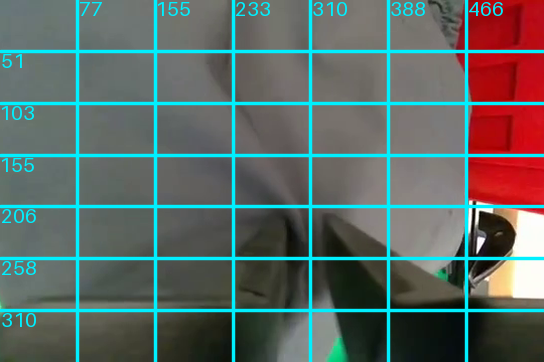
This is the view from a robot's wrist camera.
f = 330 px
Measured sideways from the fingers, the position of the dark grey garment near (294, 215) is 0.002 metres to the left.
